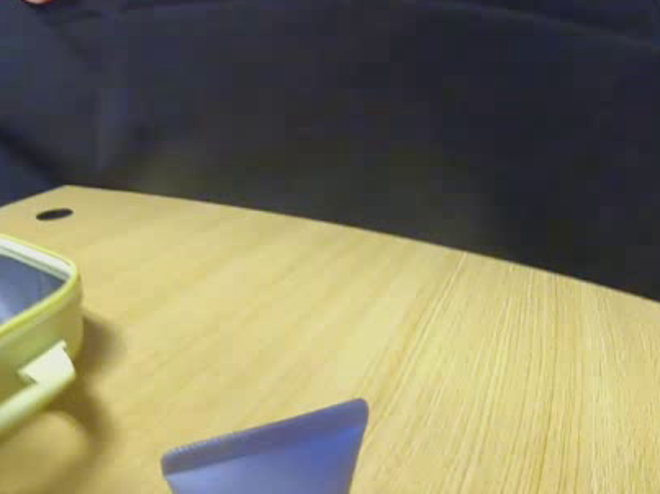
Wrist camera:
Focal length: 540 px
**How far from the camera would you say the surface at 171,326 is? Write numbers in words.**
Forty centimetres

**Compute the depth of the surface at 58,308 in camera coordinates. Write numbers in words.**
Twenty-eight centimetres

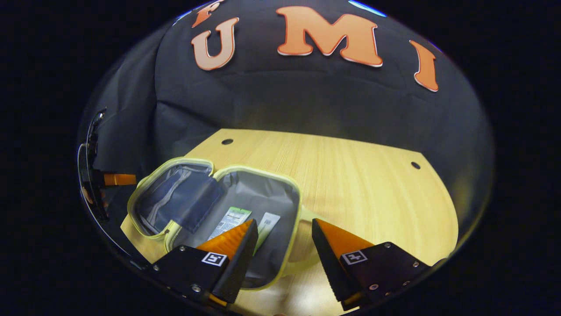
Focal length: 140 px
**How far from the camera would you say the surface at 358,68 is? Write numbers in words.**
Thirty-three centimetres

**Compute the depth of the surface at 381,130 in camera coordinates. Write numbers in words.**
Forty-nine centimetres

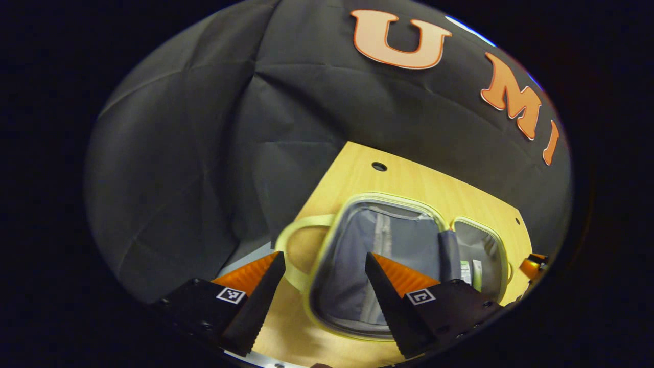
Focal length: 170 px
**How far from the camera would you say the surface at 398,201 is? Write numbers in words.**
Thirty-two centimetres

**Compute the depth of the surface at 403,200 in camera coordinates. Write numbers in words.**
Thirty-two centimetres

